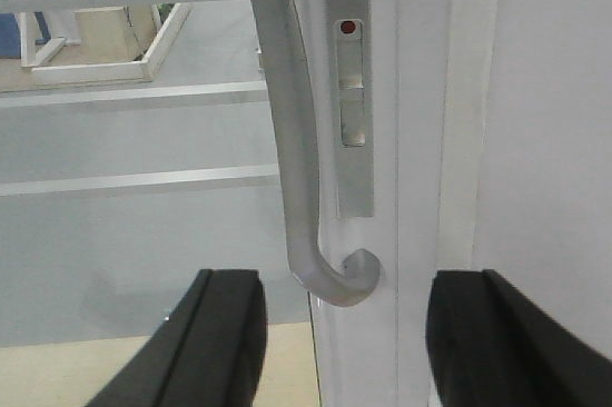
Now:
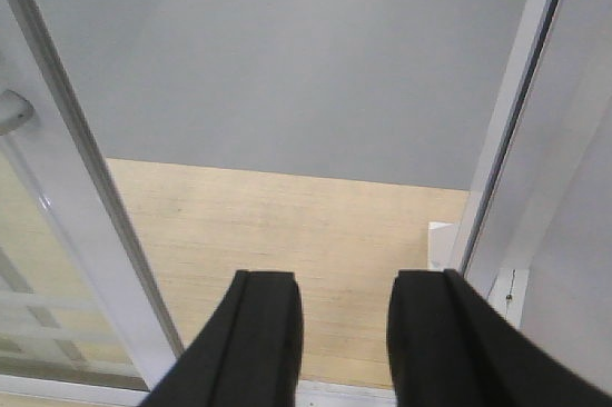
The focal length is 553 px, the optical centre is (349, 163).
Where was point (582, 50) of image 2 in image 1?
[436, 155]
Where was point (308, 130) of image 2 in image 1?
hidden
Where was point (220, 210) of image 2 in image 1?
hidden
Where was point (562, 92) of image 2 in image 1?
[431, 199]
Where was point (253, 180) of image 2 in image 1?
hidden
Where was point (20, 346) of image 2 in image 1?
out of view
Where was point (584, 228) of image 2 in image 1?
hidden
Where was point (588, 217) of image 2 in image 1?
hidden
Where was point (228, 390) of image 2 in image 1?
on the gripper
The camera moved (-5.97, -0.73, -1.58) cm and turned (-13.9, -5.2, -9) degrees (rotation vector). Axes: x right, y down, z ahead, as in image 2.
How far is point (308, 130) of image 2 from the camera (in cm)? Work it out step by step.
Same point in image 1: hidden, so can't triangulate
Estimated depth ≈ 153.9 cm
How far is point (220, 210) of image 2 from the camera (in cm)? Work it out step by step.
Same point in image 1: hidden, so can't triangulate
Estimated depth ≈ 131.6 cm
